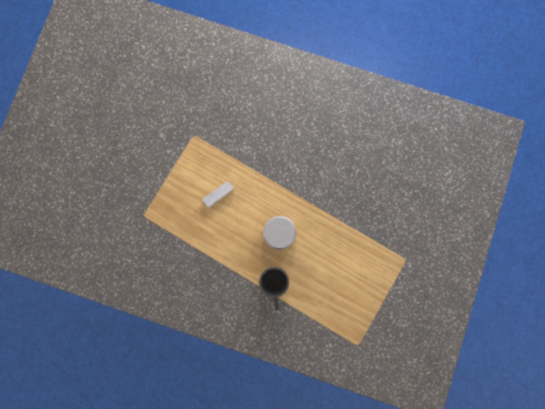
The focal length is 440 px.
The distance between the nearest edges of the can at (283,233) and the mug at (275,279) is 4 centimetres.
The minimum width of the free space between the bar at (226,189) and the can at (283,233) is 12 centimetres.
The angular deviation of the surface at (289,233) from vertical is 90°.
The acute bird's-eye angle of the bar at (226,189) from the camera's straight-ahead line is 57°.
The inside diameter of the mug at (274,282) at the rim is 6 centimetres.
